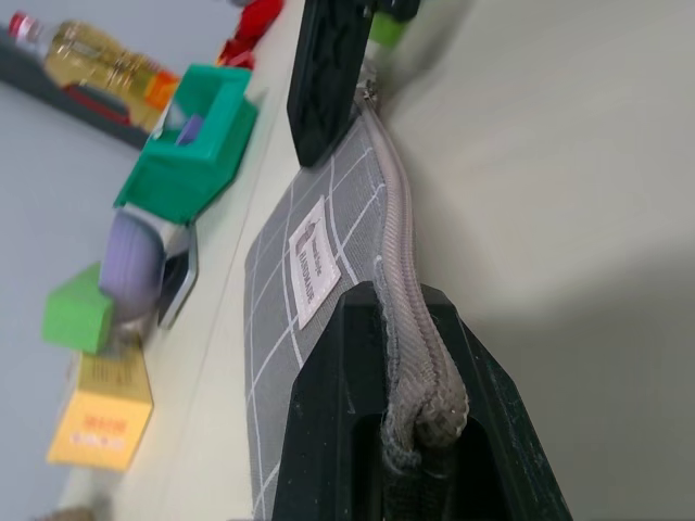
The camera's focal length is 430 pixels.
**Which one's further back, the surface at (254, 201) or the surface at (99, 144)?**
the surface at (99, 144)

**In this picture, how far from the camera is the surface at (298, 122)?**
approximately 19.3 centimetres

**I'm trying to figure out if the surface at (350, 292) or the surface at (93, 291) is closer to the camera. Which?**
the surface at (350, 292)

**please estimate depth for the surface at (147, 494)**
approximately 28.5 centimetres

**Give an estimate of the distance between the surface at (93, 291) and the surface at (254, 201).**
approximately 19.3 centimetres

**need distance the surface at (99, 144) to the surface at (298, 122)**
approximately 84.5 centimetres

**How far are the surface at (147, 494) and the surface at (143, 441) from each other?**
approximately 6.6 centimetres

